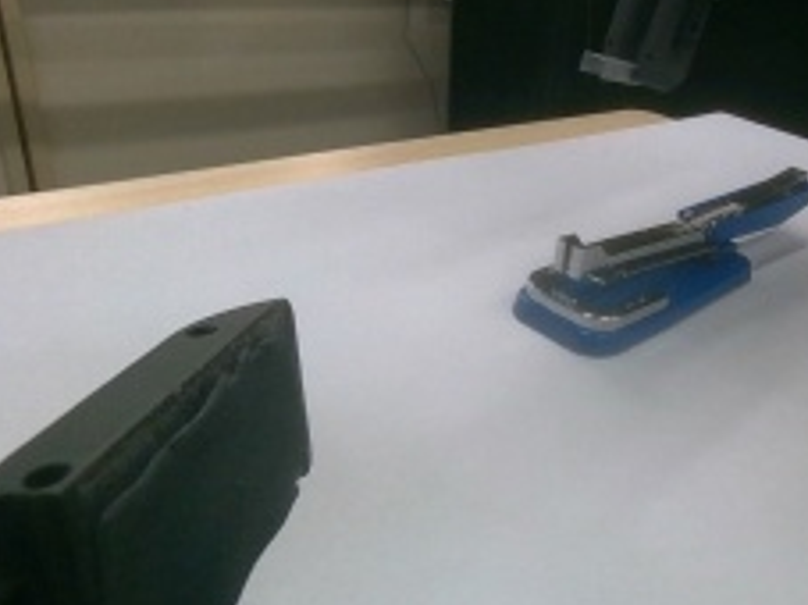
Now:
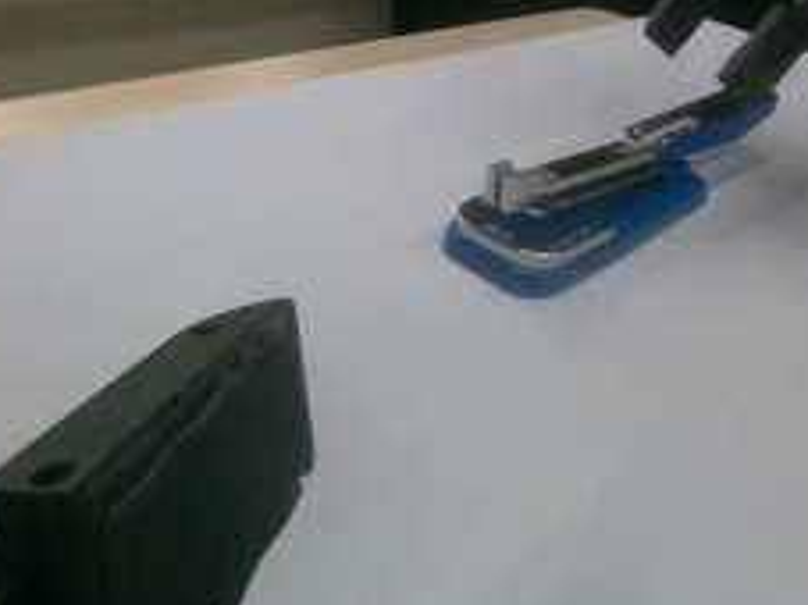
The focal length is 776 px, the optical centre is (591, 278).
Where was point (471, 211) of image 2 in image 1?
[540, 280]
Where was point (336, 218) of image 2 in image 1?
[416, 284]
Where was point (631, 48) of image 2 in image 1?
[678, 144]
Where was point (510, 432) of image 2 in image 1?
[577, 470]
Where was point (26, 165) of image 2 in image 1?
[149, 231]
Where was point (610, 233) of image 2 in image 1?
[665, 302]
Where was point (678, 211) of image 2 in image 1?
[725, 287]
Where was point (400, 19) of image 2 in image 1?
[454, 120]
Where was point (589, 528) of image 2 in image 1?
[650, 555]
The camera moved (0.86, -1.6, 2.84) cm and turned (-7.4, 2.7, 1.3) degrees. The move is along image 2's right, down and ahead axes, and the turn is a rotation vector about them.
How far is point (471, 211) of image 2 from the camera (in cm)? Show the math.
Match in image 1: (540, 280)
Lens distortion: small
Corrected for the turn = (540, 280) rotated by (7.4, -2.7, -1.3) degrees = (501, 181)
Shift in x = 501 − 471 = 30 px
Pixels from centre = 501 − 591 = -90 px
Depth = (focal length × move right − pixels from centre × move ahead) / shift = (776 × 0.86 − (-90) × 2.84) / 30 = (667.36 − (-255.6)) / 30 = 922.96 / 30 = 30.8 cm
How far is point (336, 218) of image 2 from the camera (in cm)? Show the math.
Match in image 1: (416, 284)
Lens distortion: small
Corrected for the turn = (416, 284) rotated by (7.4, -2.7, -1.3) degrees = (375, 187)
Shift in x = 375 − 336 = 39 px
Pixels from centre = 375 − 591 = -216 px
Depth = (focal length × move right − pixels from centre × move ahead) / shift = (776 × 0.86 − (-216) × 2.84) / 39 = (667.36 − (-613.44)) / 39 = 1280.8 / 39 = 32.8 cm
